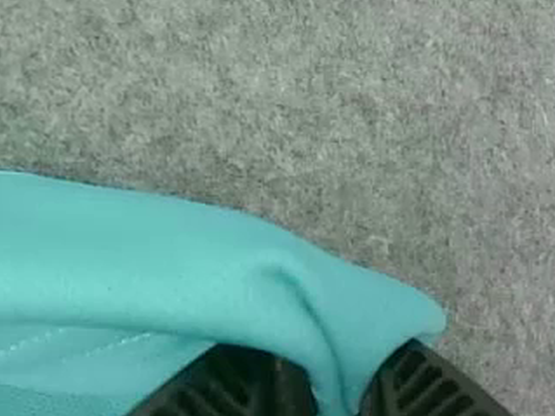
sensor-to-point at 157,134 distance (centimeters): 25.1
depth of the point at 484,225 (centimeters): 29.5
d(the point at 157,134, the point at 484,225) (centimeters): 12.8
